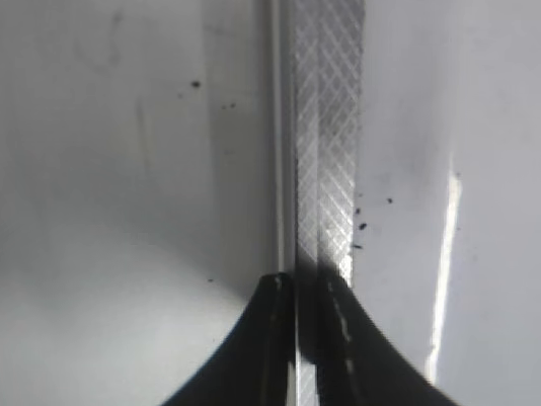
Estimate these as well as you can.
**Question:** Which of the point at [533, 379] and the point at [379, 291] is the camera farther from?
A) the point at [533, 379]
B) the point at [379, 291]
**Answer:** A

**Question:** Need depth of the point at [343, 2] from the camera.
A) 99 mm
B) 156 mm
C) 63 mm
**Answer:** A

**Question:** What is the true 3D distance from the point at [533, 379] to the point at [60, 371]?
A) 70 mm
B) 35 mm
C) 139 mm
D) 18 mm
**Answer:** C

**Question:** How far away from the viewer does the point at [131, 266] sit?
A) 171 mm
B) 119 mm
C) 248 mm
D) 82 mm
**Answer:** B

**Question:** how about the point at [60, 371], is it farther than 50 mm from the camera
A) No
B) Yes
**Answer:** B

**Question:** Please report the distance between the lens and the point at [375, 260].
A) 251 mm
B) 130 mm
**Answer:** B

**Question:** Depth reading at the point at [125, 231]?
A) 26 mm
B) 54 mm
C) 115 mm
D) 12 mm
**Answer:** C

